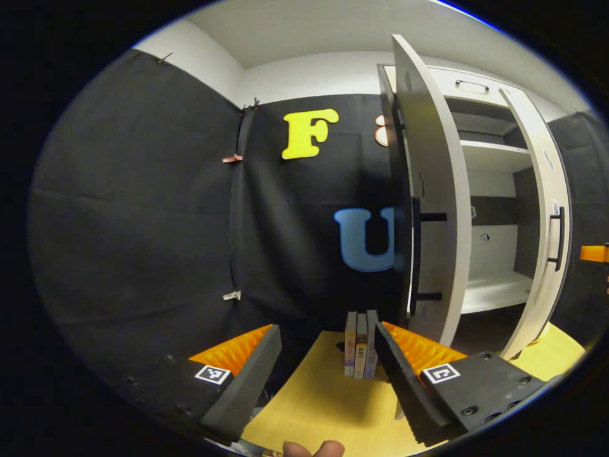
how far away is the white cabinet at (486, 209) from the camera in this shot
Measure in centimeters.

Its depth is about 51.0 centimeters.

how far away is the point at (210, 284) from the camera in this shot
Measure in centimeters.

Its depth is about 75.6 centimeters.

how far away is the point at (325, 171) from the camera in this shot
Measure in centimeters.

Its depth is about 89.9 centimeters.

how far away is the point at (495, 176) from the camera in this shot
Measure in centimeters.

Its depth is about 48.3 centimeters.

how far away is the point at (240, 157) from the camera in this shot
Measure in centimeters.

Its depth is about 92.5 centimeters.

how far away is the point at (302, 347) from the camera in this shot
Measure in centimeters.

Its depth is about 93.3 centimeters.

